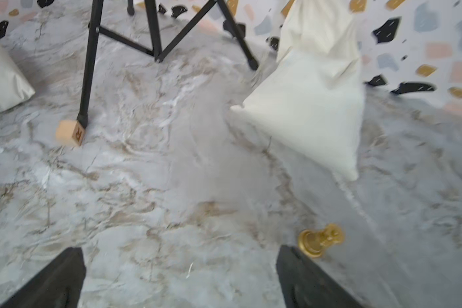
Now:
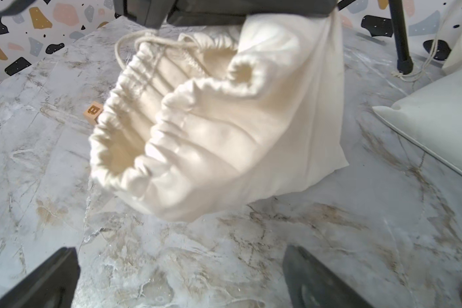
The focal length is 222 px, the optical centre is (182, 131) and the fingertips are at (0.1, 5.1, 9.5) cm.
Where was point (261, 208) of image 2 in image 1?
[156, 223]
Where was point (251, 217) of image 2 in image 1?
[148, 235]
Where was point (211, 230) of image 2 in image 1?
[113, 262]
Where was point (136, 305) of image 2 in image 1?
out of view
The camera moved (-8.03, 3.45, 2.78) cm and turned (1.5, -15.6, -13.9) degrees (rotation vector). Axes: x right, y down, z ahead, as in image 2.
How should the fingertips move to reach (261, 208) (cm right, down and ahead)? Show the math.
Match in image 1: (156, 223)
Lens distortion: small
With the camera's turn undone = (156, 223) rotated by (-1.5, 15.6, 13.9) degrees = (194, 227)
Parallax in x = 194 - 261 = -67 px
Pixels from centre = 194 - 182 = 12 px
Depth = (focal length × move right - pixels from centre × move ahead) / parallax = (222 × (-8.03) - 12 × 2.78) / (-67) = (-1782.66 - 33.36) / (-67) = -1816.02 / (-67) = 27.1 cm
Right of the camera ≈ 9.6 cm
Down from the camera ≈ 8.7 cm
From the fingertips = (right, down, depth) - fingertips = (9.6, 8.7, 27.1) - (0.1, 5.1, 9.5) = (9.5, 3.6, 17.6) cm
Is that point where the fingertips would close? no
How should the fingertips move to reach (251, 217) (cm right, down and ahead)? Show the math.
Match in image 1: (148, 235)
Lens distortion: small
With the camera's turn undone = (148, 235) rotated by (-1.5, 15.6, 13.9) degrees = (184, 236)
Parallax in x = 184 - 251 = -67 px
Pixels from centre = 184 - 182 = 2 px
Depth = (focal length × move right - pixels from centre × move ahead) / parallax = (222 × (-8.03) - 2 × 2.78) / (-67) = (-1782.66 - 5.56) / (-67) = -1788.22 / (-67) = 26.7 cm
Right of the camera ≈ 8.3 cm
Down from the camera ≈ 9.6 cm
From the fingertips = (right, down, depth) - fingertips = (8.3, 9.6, 26.7) - (0.1, 5.1, 9.5) = (8.2, 4.5, 17.2) cm
Is that point where the fingertips would close? no
